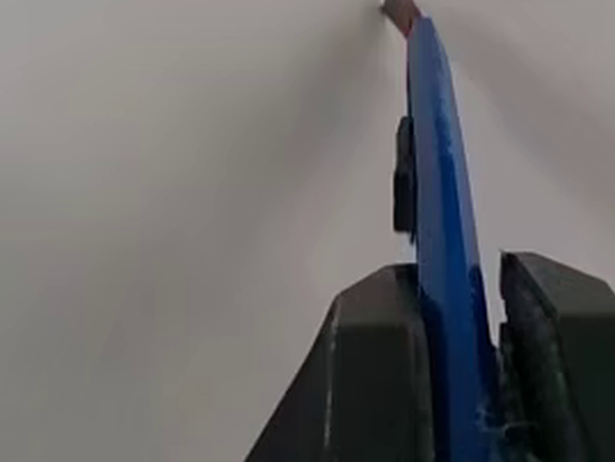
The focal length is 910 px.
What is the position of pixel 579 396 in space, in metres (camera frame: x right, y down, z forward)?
(0.020, 0.012, 0.066)

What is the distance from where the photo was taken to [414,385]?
68mm

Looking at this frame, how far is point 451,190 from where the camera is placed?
0.092m

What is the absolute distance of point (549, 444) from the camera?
67 mm

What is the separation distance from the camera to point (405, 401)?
6.7 cm

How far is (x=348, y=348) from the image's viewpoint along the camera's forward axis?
0.072 metres

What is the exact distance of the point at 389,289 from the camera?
8.3cm

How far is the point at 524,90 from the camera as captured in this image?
0.510 ft

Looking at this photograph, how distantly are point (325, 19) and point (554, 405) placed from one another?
11.0 cm

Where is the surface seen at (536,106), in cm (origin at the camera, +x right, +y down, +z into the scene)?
(4.0, -2.2, 15.4)

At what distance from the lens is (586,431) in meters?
0.063

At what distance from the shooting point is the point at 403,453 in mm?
63

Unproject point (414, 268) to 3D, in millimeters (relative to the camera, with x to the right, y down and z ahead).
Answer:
(11, 4, 89)
